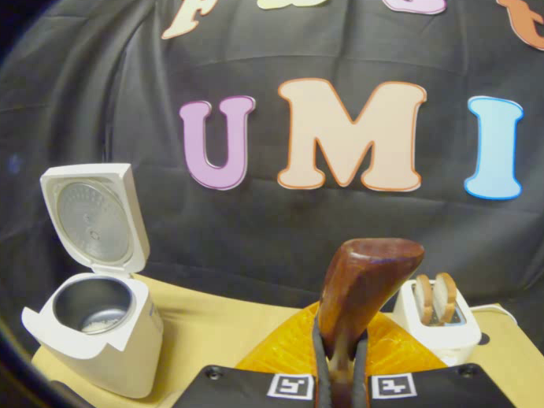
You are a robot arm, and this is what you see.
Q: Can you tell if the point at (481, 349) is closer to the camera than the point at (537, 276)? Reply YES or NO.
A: YES
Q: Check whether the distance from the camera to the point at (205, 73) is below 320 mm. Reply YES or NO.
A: NO
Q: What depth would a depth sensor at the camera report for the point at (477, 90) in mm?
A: 442 mm
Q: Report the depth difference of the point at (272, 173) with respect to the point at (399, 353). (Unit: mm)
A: 597 mm
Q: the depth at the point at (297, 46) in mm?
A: 571 mm
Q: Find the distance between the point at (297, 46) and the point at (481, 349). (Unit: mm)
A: 986 mm
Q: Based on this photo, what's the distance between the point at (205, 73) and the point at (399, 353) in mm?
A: 826 mm
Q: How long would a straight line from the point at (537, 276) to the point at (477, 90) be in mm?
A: 669 mm
